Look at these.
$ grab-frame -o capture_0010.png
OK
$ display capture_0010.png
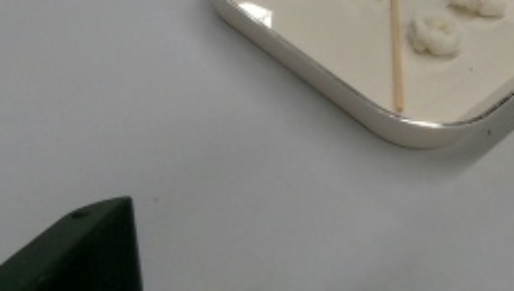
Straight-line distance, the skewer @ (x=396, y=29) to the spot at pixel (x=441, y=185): 0.090 m.
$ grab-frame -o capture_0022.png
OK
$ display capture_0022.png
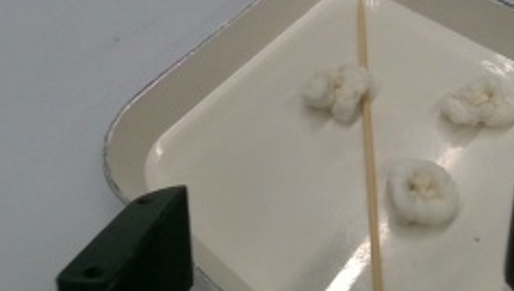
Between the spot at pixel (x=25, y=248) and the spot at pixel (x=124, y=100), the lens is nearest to the spot at pixel (x=25, y=248).
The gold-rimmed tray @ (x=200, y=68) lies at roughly 0.192 m from the camera.
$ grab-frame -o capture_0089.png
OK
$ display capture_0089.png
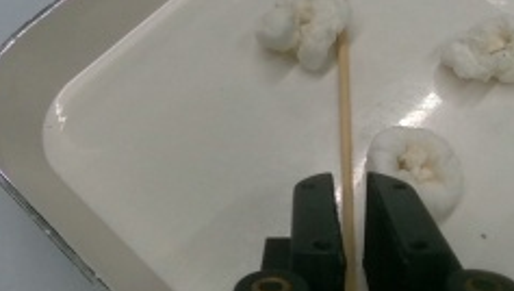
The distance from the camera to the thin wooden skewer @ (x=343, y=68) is 0.135 m.
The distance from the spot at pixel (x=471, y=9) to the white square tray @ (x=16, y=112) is 0.132 m.
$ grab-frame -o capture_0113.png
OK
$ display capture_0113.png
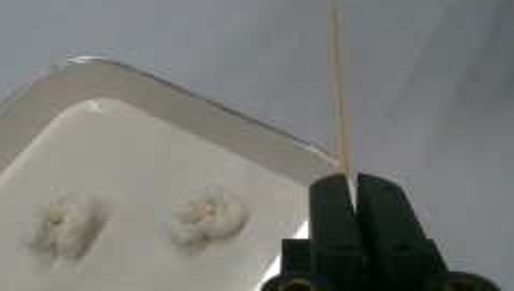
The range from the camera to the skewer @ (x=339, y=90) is 0.210 m.
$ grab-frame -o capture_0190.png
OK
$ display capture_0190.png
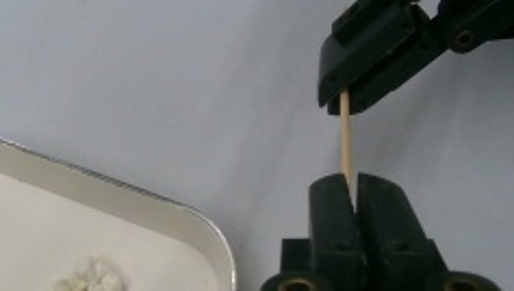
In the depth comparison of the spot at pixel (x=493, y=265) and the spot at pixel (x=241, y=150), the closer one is the spot at pixel (x=493, y=265).
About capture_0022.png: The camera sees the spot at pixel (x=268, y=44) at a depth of 0.208 m.
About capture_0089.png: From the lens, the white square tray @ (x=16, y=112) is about 0.131 m away.
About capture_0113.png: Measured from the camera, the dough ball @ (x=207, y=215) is 0.174 m away.
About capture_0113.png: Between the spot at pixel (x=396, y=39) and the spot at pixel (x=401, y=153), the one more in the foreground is the spot at pixel (x=401, y=153).
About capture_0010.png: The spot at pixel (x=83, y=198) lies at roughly 0.157 m from the camera.
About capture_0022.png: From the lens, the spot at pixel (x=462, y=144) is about 0.165 m away.
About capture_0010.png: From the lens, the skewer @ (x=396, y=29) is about 0.219 m away.
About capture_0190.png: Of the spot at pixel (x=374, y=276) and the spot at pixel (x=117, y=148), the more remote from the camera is the spot at pixel (x=117, y=148).
